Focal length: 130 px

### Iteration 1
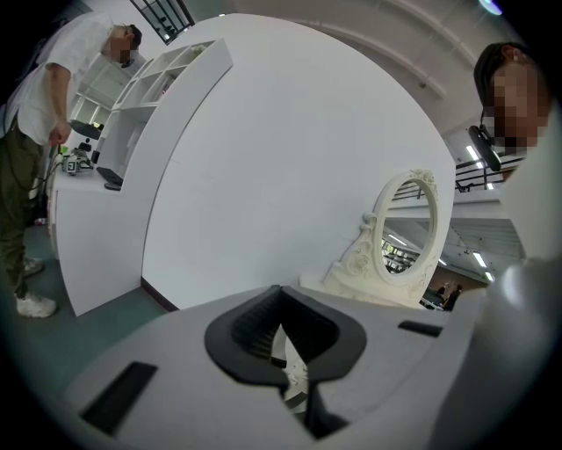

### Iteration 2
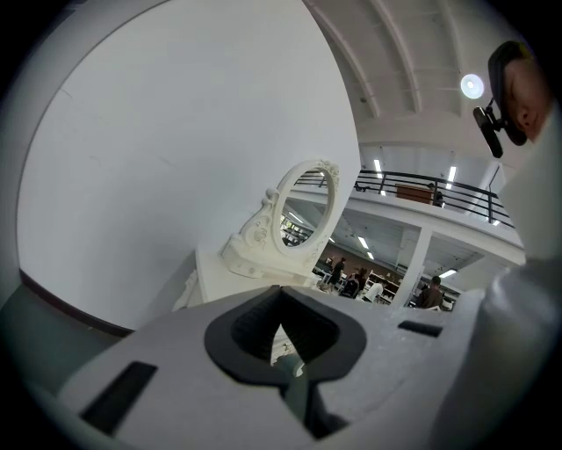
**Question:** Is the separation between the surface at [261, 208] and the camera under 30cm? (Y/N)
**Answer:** N

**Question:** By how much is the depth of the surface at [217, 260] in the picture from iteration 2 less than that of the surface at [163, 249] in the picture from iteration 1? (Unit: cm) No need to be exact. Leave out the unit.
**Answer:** 12

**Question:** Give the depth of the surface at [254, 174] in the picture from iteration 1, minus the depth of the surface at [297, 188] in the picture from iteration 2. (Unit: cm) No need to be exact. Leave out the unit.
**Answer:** -351

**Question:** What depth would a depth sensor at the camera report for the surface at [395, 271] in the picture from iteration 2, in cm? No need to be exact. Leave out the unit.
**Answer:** 464

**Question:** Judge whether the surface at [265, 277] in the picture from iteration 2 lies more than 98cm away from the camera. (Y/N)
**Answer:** N

